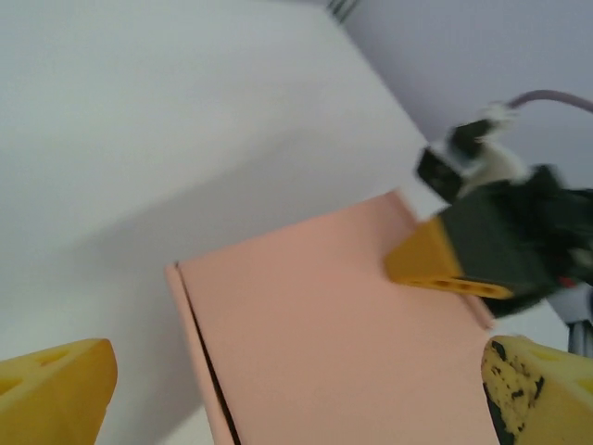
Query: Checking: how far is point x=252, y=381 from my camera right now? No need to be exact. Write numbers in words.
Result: Sixteen centimetres.
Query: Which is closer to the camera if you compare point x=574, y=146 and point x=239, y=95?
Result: Point x=239, y=95.
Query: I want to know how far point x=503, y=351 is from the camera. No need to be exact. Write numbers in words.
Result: Nine centimetres.
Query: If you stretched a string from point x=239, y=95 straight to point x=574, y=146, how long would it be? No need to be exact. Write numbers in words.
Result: Fifty-one centimetres.
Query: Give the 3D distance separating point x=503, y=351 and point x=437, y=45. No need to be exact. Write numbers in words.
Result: Sixty-seven centimetres.
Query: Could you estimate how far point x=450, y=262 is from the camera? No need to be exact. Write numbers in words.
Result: Eighteen centimetres.
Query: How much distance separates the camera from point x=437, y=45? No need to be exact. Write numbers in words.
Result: Sixty-three centimetres.
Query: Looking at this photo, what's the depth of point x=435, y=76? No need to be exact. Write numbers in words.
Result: Sixty-four centimetres.
